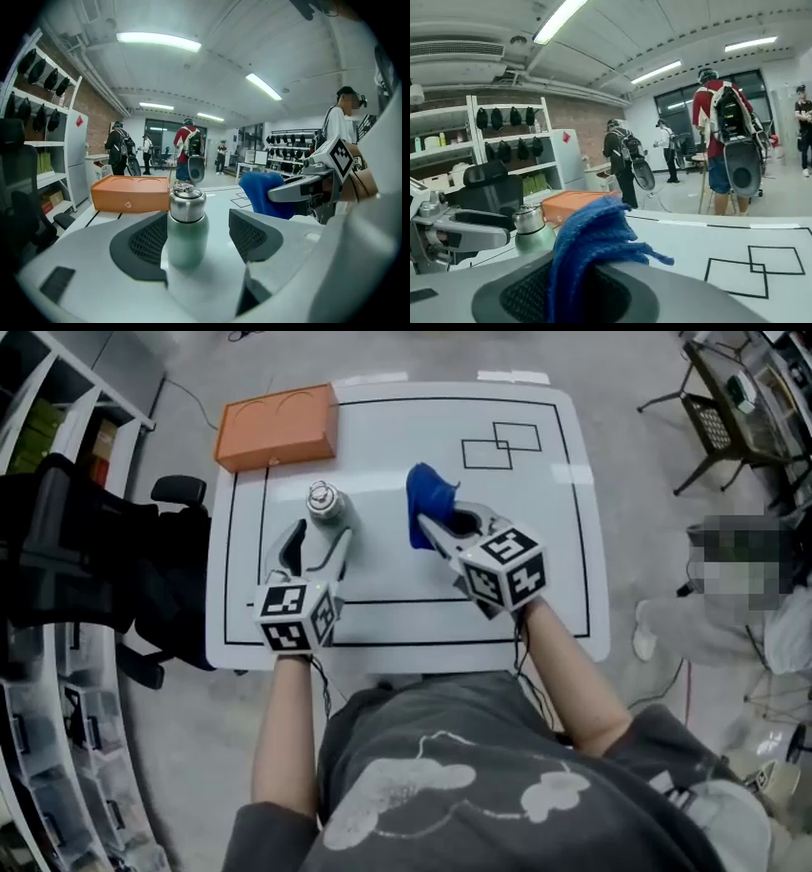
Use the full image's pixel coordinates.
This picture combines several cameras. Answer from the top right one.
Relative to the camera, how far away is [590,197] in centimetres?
45.6

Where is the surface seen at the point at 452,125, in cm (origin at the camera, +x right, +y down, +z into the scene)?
(-203.4, -57.5, 117.6)

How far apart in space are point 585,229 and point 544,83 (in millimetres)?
3083

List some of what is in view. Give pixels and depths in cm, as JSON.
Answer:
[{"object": "cloth", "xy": [577, 263], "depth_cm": 6.8}]

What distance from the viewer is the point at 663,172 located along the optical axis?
16.346 ft

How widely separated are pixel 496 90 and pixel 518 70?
1.719ft

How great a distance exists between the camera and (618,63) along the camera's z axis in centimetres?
315.4

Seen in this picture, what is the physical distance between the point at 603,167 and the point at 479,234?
9.658ft

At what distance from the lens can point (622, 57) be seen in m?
2.954

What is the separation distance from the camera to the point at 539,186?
1.896 m

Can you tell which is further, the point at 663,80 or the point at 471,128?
the point at 663,80

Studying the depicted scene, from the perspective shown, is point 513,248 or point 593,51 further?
point 593,51

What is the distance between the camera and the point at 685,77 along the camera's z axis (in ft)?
13.752

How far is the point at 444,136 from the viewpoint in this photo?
94.6cm

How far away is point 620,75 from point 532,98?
7.188 ft

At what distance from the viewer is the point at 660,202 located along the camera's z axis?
2.675 m

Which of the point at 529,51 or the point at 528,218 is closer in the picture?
the point at 528,218

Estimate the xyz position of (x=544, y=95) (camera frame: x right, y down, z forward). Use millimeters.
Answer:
(-1333, -1459, 2750)
